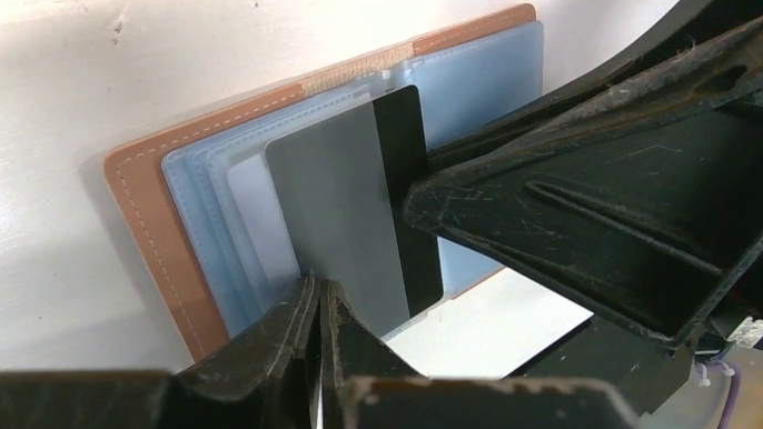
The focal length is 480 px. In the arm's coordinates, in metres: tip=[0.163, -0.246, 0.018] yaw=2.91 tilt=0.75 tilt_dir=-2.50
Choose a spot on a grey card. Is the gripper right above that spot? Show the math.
Grey card: at (335, 218)
Going straight down, the gripper lands at: (299, 271)
Offset right in the image ~ 0.010 m
Offset up in the image ~ 0.019 m
Image right, in the arm's axes = (cos(yaw), sin(yaw)) = (cos(2.91), sin(2.91)) = (-0.973, 0.230)
Image up, in the arm's axes = (-sin(yaw), cos(yaw)) = (-0.230, -0.973)
Move = offset right * image right + offset up * image up = 0.010 * (-0.973, 0.230) + 0.019 * (-0.230, -0.973) = (-0.014, -0.016) m
New position = tip + move = (0.163, -0.246) + (-0.014, -0.016) = (0.149, -0.262) m
Length of the move = sqrt((-0.014)**2 + (-0.016)**2) = 0.021 m
Lined up (within 0.02 m)? 0.021 >= 0.02, so no
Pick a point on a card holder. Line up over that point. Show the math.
Card holder: at (157, 218)
Going straight down, the gripper lands at: (299, 271)
Offset right in the image ~ -0.043 m
Offset up in the image ~ 0.026 m
Image right, in the arm's axes = (cos(yaw), sin(yaw)) = (cos(2.91), sin(2.91)) = (-0.973, 0.230)
Image up, in the arm's axes = (-sin(yaw), cos(yaw)) = (-0.230, -0.973)
Move = offset right * image right + offset up * image up = -0.043 * (-0.973, 0.230) + 0.026 * (-0.230, -0.973) = (0.036, -0.035) m
New position = tip + move = (0.163, -0.246) + (0.036, -0.035) = (0.199, -0.281) m
Length of the move = sqrt(0.036**2 + (-0.035)**2) = 0.050 m
Lined up to begin with (within 0.02 m)? 0.050 >= 0.02, so no
